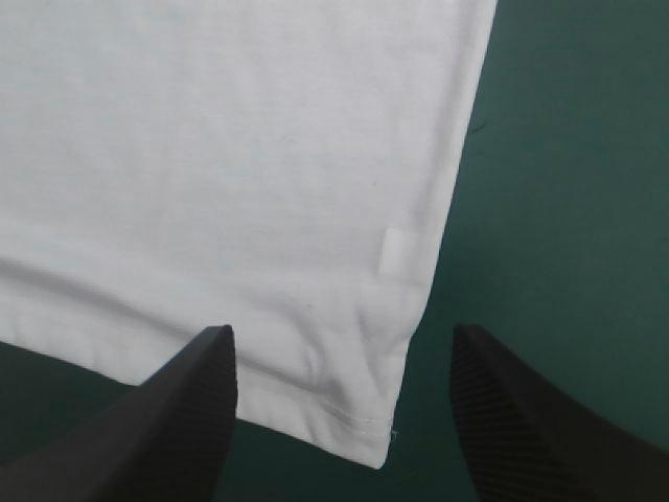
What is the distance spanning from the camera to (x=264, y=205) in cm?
22.4

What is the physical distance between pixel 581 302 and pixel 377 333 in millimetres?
87

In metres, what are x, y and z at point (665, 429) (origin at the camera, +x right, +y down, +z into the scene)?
(0.139, 0.085, 0.218)

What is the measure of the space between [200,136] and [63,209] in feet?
0.242

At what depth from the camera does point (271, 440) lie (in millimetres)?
239

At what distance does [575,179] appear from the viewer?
8.52 inches

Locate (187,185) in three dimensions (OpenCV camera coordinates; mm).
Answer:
(-65, -19, 233)

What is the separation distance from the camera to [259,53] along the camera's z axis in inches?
8.92

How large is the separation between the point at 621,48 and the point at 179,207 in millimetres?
198

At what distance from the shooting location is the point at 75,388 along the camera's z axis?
9.79 inches

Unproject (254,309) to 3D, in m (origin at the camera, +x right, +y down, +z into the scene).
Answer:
(-0.036, 0.037, 0.235)

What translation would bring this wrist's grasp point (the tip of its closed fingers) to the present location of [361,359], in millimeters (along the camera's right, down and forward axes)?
(11, 27, 107)

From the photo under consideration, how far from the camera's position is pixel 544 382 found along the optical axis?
0.092m

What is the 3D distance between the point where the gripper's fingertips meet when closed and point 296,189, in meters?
0.112

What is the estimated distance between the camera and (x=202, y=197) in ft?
0.758

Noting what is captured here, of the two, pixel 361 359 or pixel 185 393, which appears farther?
pixel 361 359

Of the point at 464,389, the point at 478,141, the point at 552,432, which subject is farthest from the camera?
the point at 478,141

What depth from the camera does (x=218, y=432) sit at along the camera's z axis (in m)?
0.108

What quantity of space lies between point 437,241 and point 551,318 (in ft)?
0.190

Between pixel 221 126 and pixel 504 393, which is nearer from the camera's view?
pixel 504 393

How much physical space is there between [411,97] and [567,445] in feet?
0.557

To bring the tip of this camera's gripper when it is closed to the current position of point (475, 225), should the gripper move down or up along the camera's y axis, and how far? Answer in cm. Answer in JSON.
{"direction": "up", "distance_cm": 3.3}

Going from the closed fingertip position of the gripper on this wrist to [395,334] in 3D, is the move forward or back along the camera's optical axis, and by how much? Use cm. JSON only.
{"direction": "forward", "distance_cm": 10.5}

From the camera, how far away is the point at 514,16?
214mm

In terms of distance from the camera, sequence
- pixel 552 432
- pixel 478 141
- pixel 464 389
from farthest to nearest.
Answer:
pixel 478 141, pixel 464 389, pixel 552 432

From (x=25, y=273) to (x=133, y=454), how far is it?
212 mm

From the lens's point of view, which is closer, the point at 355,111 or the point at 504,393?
the point at 504,393
